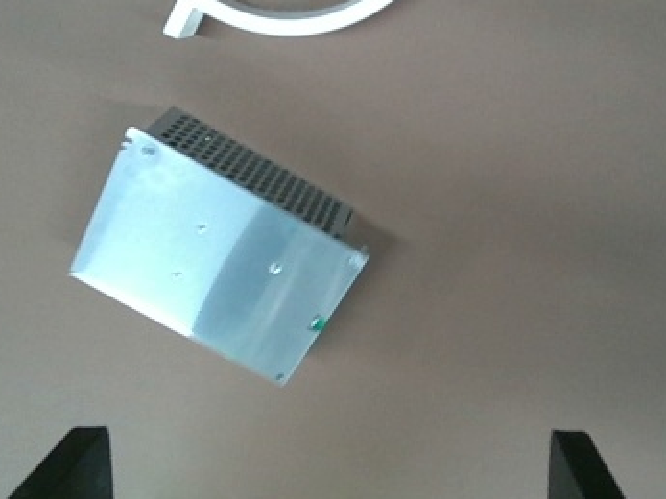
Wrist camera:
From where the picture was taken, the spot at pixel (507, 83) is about 0.34 meters away.
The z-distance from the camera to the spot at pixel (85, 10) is 0.37 meters.
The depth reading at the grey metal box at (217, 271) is 0.39 meters.
